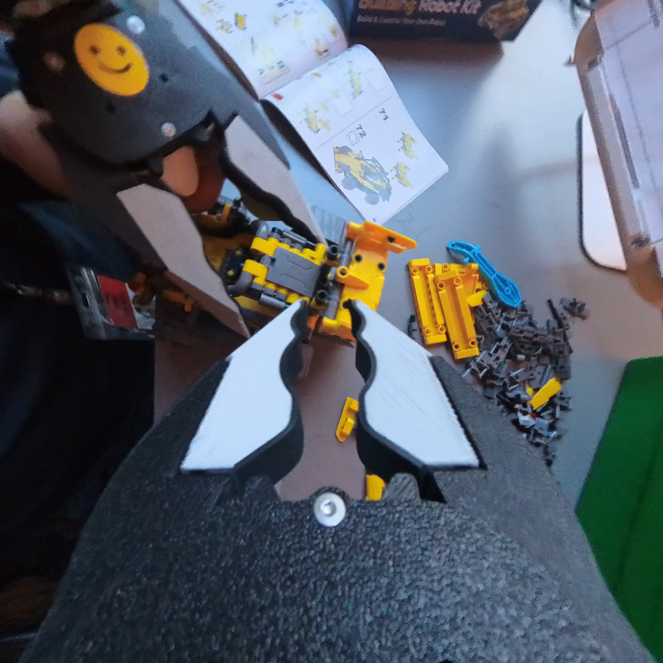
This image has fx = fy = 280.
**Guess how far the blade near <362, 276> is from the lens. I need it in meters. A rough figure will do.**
0.18 m

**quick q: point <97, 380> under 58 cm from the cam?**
yes

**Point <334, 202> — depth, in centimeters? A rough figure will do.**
29 cm

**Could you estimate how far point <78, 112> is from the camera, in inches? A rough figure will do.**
5 in

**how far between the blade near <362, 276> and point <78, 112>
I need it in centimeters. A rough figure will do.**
15 cm

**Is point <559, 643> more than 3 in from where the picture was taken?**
no

